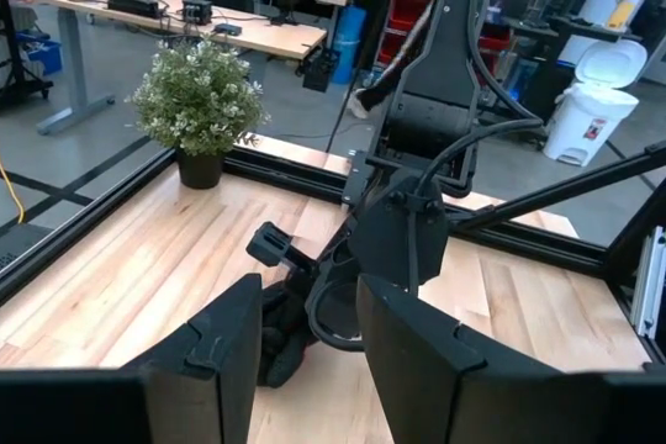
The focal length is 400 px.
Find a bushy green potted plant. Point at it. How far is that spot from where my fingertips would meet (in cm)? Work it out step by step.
Where the fingertips would meet: at (312, 295), depth ≈ 11.0 cm
Bushy green potted plant: at (196, 100), depth ≈ 54.0 cm
Ahead = object depth − fingertip depth = 54.0 − 11.0 = 43.0 cm
Right of the fingertips ≈ -11.7 cm
Down from the fingertips ≈ -18.8 cm
Total distance = √(ahead² + right² + down²) = √(43.0² + (-11.7)² + (-18.8)²) = 48.4 cm
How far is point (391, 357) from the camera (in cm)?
8.1
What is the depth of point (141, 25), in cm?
191.5
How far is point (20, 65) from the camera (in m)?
2.589
